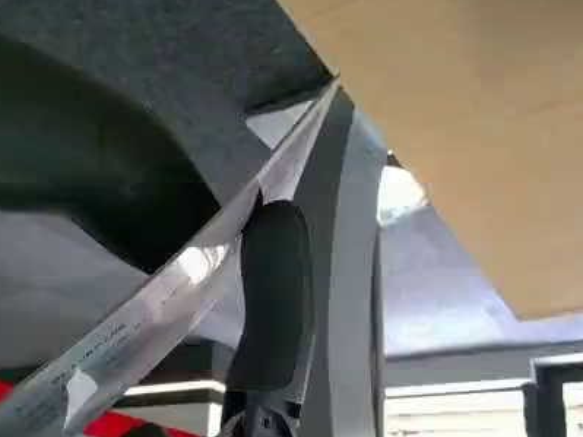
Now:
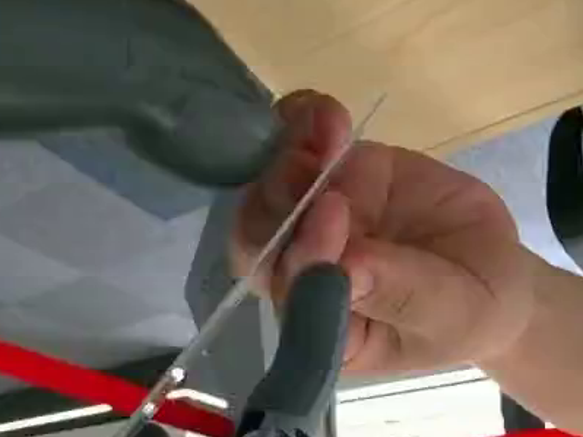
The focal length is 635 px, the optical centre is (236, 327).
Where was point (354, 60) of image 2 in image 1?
[570, 233]
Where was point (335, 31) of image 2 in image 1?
[565, 213]
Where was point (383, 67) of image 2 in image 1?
out of view
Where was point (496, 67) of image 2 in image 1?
out of view
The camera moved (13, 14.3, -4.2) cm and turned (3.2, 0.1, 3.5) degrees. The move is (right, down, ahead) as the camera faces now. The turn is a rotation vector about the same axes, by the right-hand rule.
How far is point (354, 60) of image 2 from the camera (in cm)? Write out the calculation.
Same point in image 1: (570, 233)
Lens distortion: small
Corrected for the turn = (570, 233) rotated by (-3.2, -0.1, -3.5) degrees = (561, 249)
Disparity in x = 561 - 354 = 207 px
Pixels from centre = 561 - 236 = 325 px
Depth = (focal length * move right - pixels from centre * move ahead) / disparity = (635 * 13 - 325 * (-4.2)) / 207 = (8255 - (-1365)) / 207 = 9620 / 207 = 46.5 cm
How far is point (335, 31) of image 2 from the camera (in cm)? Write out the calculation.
Same point in image 1: (565, 213)
Lens distortion: small
Corrected for the turn = (565, 213) rotated by (-3.2, -0.1, -3.5) degrees = (554, 230)
Disparity in x = 554 - 335 = 219 px
Pixels from centre = 554 - 236 = 318 px
Depth = (focal length * move right - pixels from centre * move ahead) / disparity = (635 * 13 - 318 * (-4.2)) / 219 = (8255 - (-1335.6)) / 219 = 9590.6 / 219 = 43.8 cm
